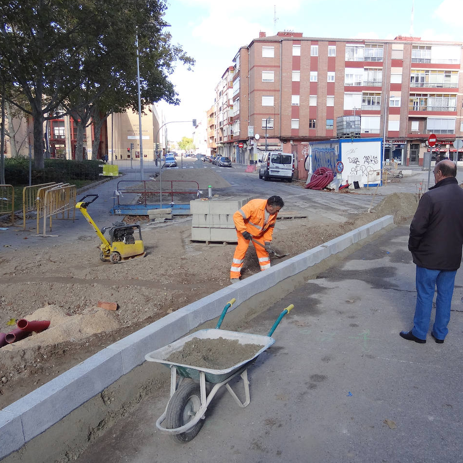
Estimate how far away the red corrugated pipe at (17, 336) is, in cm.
459.4
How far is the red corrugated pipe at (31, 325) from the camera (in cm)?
480.1
